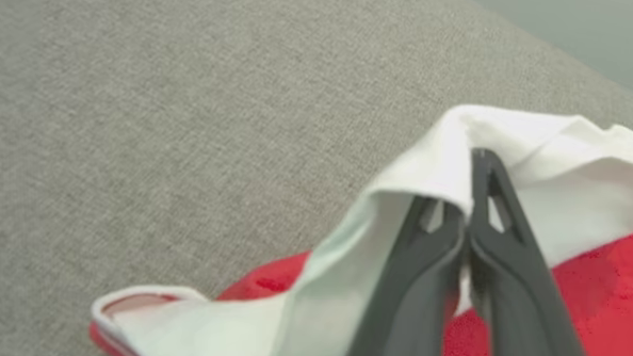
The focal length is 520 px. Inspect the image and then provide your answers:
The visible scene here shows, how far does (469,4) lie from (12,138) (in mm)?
269

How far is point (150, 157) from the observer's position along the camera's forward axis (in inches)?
7.78

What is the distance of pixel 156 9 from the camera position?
0.819 ft

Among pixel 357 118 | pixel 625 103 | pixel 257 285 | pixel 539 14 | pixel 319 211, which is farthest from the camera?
pixel 539 14

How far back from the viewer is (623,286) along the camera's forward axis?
0.580 feet

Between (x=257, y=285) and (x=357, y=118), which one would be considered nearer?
(x=257, y=285)

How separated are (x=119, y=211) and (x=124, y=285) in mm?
25

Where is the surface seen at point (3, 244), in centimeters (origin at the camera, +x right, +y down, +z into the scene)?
(-8.6, 1.8, 17.1)

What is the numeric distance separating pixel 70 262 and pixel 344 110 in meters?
0.115

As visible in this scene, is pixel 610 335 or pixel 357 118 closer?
pixel 610 335

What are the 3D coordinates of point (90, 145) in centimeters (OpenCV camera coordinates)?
(-7.4, -1.2, 19.7)

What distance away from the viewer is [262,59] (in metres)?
0.242

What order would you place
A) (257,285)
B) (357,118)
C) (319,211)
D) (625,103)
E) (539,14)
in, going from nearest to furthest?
(257,285) < (319,211) < (357,118) < (625,103) < (539,14)

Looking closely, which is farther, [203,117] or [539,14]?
[539,14]

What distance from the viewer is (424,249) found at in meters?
0.076

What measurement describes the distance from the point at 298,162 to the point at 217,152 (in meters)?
0.029

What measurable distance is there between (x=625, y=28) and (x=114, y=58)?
0.569m

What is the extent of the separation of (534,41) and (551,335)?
1.053ft

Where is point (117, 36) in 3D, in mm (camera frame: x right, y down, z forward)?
(-79, -59, 234)

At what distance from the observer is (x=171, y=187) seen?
19.2 cm

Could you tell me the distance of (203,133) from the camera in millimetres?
209

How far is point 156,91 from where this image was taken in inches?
8.59

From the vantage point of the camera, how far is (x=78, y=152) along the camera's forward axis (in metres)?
0.194
